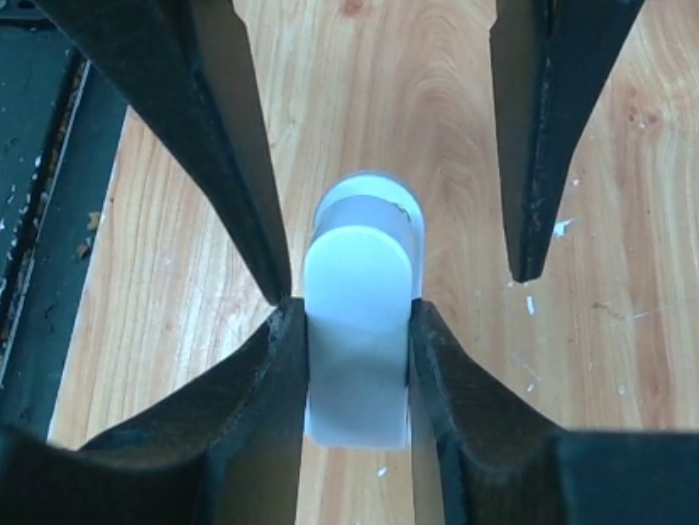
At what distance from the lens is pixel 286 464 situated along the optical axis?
10.8 cm

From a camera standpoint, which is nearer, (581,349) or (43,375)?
(581,349)

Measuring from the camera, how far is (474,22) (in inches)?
14.32

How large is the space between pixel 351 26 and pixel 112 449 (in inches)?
13.22

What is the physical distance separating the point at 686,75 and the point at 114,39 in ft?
1.092

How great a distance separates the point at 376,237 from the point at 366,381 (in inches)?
1.32

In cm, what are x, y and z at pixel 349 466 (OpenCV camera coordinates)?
(0.0, 8.6, 28.4)

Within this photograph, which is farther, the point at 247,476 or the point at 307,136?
the point at 307,136

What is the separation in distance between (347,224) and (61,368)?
0.247 m

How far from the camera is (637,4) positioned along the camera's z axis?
0.345 feet

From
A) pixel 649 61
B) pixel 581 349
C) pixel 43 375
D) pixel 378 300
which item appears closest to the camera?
pixel 378 300

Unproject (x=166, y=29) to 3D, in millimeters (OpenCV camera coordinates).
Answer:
(-29, -37, 103)

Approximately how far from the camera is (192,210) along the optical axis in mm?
332

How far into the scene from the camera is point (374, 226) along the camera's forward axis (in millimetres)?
128

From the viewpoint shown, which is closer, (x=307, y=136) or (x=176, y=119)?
(x=176, y=119)

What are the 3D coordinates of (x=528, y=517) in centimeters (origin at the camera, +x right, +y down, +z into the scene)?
(1.1, 1.6, 4.1)

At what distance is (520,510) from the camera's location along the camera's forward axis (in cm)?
4.2

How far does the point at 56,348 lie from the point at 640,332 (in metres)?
0.278

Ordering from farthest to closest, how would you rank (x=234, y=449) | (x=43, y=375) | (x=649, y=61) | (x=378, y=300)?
(x=649, y=61) > (x=43, y=375) > (x=378, y=300) > (x=234, y=449)

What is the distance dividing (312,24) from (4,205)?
18.8 centimetres

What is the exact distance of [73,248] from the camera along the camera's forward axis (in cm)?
34.8

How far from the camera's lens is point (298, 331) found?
0.126 metres

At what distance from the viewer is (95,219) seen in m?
0.352
